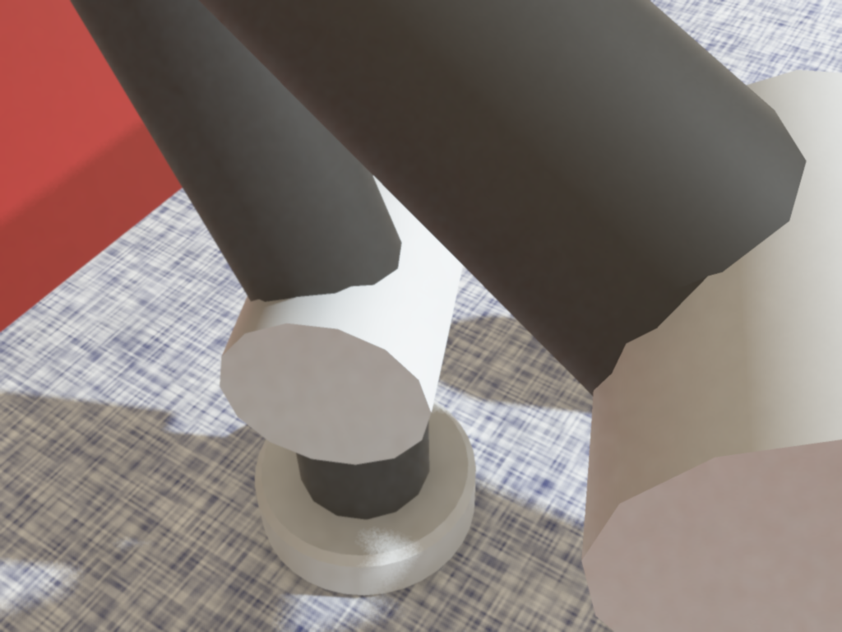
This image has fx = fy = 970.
**In this picture, how far from the camera is the point at <710, 354>? Round it.**
around 16 centimetres

**What's the range from the camera to the point at <715, 388>? Round it.**
around 15 centimetres

**What's the distance from my viewpoint to the point at <465, 352>? Round it.**
around 59 centimetres

**Between the point at <2, 400> and the point at <310, 559>, which is further from where the shot was taken?**
the point at <2, 400>

**What's the range from the camera to the point at <421, 512>? Round it.**
around 48 centimetres

**So is the point at <271, 419> further from the camera than 90 centimetres, would you say?**
no

